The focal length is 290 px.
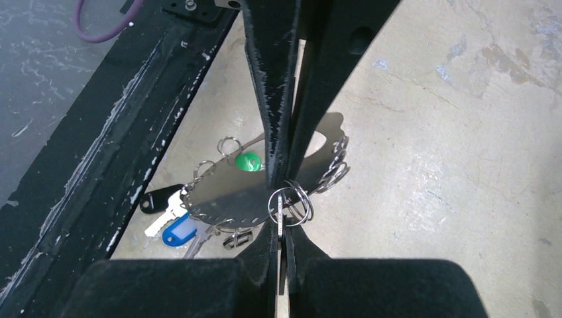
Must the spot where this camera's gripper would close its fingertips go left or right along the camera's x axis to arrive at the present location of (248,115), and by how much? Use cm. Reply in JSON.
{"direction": "left", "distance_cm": 3.8}

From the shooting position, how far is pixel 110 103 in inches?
11.85

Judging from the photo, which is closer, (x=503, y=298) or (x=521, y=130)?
(x=503, y=298)

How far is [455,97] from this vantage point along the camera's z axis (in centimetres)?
30.9

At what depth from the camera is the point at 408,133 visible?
0.30 metres

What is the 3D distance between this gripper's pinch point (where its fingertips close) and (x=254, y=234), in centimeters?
12.4

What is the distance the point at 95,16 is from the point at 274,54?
0.36 metres

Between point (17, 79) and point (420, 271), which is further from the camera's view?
point (17, 79)

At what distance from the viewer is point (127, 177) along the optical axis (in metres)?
0.28

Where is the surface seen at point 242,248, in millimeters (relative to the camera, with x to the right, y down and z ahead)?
(-40, 77, 261)

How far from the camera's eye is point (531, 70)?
32.0cm

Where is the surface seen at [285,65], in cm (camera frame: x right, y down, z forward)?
(0.0, -3.3, 9.8)

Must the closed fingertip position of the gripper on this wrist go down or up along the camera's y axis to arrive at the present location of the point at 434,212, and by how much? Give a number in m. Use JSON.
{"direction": "down", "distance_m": 0.020}

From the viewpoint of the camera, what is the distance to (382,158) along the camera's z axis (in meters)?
0.29

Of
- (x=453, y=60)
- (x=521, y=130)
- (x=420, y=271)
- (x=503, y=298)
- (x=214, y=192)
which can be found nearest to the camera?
(x=420, y=271)

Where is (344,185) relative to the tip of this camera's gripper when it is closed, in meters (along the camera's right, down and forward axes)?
(0.058, -0.005, 0.131)

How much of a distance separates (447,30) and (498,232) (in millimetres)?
235

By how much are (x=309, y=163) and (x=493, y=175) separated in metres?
0.23

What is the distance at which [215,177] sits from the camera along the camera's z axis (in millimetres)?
186

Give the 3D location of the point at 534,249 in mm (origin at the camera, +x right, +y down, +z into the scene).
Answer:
(226, 79, 259)

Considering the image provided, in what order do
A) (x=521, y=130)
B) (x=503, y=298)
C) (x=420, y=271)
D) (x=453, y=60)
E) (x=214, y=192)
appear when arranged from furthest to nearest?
(x=453, y=60) → (x=521, y=130) → (x=503, y=298) → (x=214, y=192) → (x=420, y=271)

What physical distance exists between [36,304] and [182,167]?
16.5 centimetres

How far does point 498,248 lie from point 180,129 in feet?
1.07

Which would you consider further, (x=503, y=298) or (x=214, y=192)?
(x=503, y=298)

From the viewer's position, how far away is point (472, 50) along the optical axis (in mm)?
329

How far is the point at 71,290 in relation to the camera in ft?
0.81

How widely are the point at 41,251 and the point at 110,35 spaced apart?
0.24 m
